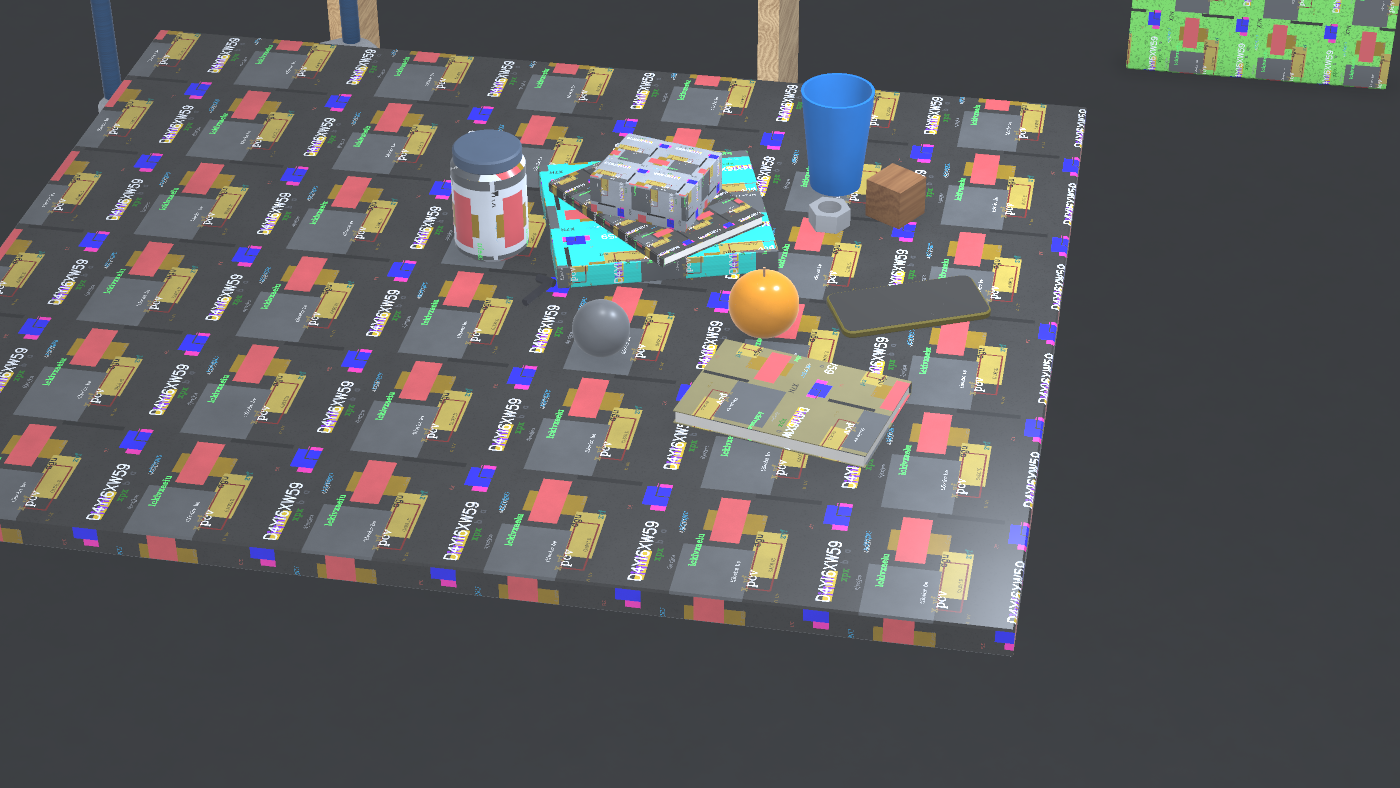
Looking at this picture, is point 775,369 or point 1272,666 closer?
point 775,369

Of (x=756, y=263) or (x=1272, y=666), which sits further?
(x=1272, y=666)

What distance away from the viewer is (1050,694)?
3685 mm

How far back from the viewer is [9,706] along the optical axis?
3673 millimetres

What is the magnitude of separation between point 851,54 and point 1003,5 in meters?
0.36

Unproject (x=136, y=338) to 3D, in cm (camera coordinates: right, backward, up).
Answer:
(-55.7, -272.0, 5.5)

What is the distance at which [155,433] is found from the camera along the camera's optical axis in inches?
101.86

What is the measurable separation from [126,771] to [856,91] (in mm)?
1377

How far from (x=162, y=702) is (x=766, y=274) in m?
1.37

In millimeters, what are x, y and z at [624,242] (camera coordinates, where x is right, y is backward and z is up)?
(-77, -2816, 155)

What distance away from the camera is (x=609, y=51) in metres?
5.19

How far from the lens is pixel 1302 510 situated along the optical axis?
4.02 m

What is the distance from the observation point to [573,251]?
2.80 meters

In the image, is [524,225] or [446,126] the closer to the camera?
[524,225]

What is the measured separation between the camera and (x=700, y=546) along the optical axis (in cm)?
244.3

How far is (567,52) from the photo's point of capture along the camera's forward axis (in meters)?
5.19

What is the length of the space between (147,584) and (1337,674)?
165.4cm
